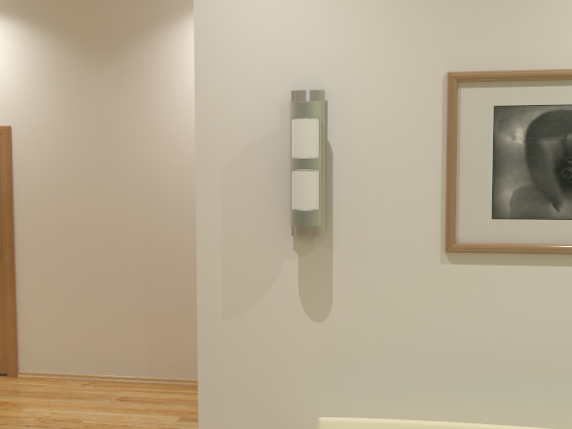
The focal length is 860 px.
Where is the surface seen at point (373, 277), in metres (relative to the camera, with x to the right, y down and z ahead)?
(0.35, 0.25, 3.47)

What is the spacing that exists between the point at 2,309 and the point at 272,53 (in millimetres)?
4623

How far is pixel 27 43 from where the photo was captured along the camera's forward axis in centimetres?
697

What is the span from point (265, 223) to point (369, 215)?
0.42 metres

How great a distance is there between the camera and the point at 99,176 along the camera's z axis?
6959 millimetres

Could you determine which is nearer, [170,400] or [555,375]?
[555,375]

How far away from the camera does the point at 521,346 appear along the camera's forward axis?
340cm

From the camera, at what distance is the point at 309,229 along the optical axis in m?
3.46

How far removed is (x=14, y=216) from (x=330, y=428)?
15.3ft

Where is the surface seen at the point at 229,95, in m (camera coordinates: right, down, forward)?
(-0.23, -0.48, 3.51)

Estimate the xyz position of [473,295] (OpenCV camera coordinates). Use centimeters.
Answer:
(73, 32, 342)

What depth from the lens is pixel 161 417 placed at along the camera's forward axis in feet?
20.0

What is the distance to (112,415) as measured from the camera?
20.1 feet

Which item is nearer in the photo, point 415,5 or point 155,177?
point 415,5

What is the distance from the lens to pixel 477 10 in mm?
3343

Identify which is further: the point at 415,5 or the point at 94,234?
the point at 94,234

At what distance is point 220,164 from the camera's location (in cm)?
353

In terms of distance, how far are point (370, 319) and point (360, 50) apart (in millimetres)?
1071

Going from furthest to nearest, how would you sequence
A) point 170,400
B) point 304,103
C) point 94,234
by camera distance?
point 94,234 → point 170,400 → point 304,103

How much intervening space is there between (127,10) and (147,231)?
69.4 inches

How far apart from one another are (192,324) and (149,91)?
1896mm

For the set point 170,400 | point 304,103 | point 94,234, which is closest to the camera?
point 304,103

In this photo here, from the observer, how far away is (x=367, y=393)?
351 centimetres
